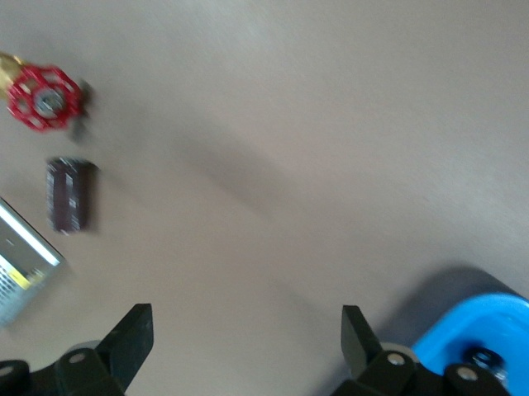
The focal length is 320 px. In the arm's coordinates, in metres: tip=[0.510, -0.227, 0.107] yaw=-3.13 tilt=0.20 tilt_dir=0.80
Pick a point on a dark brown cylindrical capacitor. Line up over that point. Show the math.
Dark brown cylindrical capacitor: pixel (70, 175)
Going straight down, the gripper lands at: (274, 243)
Gap right in the picture ≈ -0.169 m
Gap up in the picture ≈ 0.062 m
Picture right, in the arm's axes = (cos(yaw), sin(yaw)) = (cos(-3.13), sin(-3.13)) = (-1.000, -0.012)
Picture up, in the arm's axes = (-sin(yaw), cos(yaw)) = (0.012, -1.000)
Move = gap right × picture right + gap up × picture up = -0.169 × (-1.000, -0.012) + 0.062 × (0.012, -1.000) = (0.170, -0.060) m
Goal = tip + move = (0.510, -0.227) + (0.170, -0.060) = (0.680, -0.287) m
Distance to move = √(0.170² + (-0.060)²) = 0.180 m
Lined up before the move (within 0.02 m)? 0.180 ≥ 0.02, so no
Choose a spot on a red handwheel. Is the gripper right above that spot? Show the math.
Red handwheel: pixel (45, 98)
Going straight down, the gripper lands at: (274, 243)
Gap right in the picture ≈ -0.168 m
Gap up in the picture ≈ 0.122 m
Picture right, in the arm's axes = (cos(yaw), sin(yaw)) = (cos(-3.13), sin(-3.13)) = (-1.000, -0.012)
Picture up, in the arm's axes = (-sin(yaw), cos(yaw)) = (0.012, -1.000)
Move = gap right × picture right + gap up × picture up = -0.168 × (-1.000, -0.012) + 0.122 × (0.012, -1.000) = (0.169, -0.120) m
Goal = tip + move = (0.510, -0.227) + (0.169, -0.120) = (0.679, -0.347) m
Distance to move = √(0.169² + (-0.120)²) = 0.207 m
Lined up (within 0.02 m)? 0.207 ≥ 0.02, so no
